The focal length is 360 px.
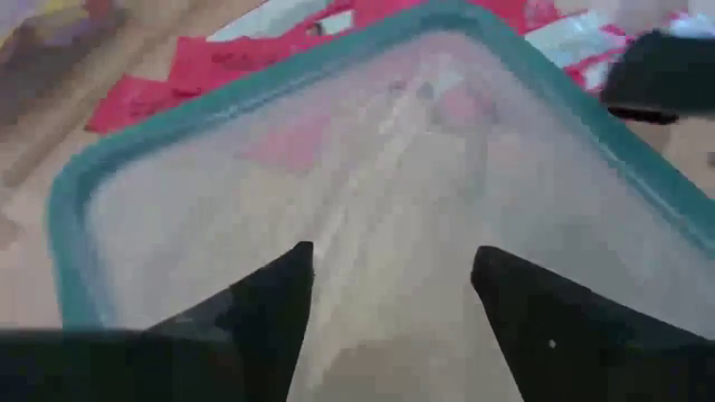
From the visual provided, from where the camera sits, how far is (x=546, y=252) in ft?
0.558

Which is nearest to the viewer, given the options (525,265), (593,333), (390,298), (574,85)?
(593,333)

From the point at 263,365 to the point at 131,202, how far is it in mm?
168

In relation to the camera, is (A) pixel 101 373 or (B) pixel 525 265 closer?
(A) pixel 101 373

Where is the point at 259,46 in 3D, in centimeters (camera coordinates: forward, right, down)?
(23.6, -6.6, -10.4)

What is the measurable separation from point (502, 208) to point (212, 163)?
0.514 feet

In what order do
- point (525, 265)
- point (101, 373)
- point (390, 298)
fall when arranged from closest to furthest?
point (101, 373)
point (525, 265)
point (390, 298)

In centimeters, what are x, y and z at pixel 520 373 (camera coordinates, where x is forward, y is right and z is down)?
(8.7, 3.9, 4.1)

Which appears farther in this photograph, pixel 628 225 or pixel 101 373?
pixel 628 225

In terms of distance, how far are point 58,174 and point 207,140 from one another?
8.5 cm

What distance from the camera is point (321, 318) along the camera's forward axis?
6.44 inches

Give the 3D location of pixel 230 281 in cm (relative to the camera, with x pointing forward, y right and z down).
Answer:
(17.3, -6.2, 3.7)

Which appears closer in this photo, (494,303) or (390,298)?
(494,303)

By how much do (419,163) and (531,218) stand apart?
0.062 metres

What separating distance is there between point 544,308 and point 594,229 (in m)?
0.123

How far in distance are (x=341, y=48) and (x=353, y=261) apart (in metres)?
0.138

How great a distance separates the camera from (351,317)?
16.3 cm

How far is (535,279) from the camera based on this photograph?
81mm

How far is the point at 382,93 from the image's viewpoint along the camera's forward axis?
215 millimetres

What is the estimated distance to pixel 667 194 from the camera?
6.98 inches

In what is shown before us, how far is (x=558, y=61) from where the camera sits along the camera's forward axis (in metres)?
0.215

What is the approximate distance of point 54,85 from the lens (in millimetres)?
232

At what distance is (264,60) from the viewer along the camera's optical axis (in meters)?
0.230
